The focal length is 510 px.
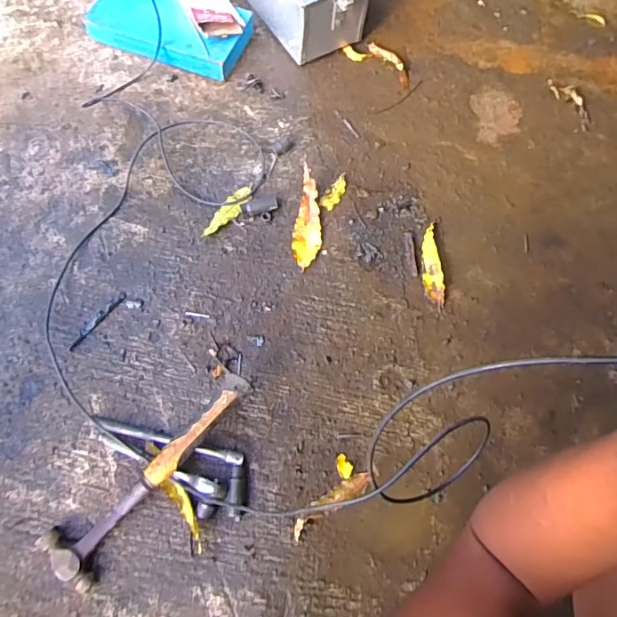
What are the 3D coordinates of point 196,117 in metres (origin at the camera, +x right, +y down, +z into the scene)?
(-0.214, -0.365, 0.982)

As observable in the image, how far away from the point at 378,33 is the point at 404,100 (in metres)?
0.175

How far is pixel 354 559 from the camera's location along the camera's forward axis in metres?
0.692

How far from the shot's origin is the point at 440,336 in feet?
2.728

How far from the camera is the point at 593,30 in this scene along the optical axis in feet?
3.742

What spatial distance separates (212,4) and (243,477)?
2.873 feet

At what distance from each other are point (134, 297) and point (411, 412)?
0.473 m

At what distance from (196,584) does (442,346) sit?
0.493 metres

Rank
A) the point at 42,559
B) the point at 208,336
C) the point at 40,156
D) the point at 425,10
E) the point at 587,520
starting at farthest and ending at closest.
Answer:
1. the point at 425,10
2. the point at 40,156
3. the point at 208,336
4. the point at 42,559
5. the point at 587,520

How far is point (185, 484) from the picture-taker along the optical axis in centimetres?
69.9

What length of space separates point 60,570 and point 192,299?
413 millimetres

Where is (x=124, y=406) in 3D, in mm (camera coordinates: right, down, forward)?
(-271, 145, 757)

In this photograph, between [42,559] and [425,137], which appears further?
[425,137]

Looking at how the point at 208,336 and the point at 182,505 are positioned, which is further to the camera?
the point at 208,336

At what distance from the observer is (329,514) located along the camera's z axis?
2.335 ft

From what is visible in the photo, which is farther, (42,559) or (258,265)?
(258,265)

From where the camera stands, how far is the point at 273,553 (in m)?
0.687

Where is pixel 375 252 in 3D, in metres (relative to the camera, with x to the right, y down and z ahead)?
(0.115, -0.097, 0.882)

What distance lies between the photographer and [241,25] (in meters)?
0.987

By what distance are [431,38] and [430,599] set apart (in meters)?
1.109

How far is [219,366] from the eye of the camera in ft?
2.585

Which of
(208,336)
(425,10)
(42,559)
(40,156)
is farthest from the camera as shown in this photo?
(425,10)

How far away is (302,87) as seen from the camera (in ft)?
3.322
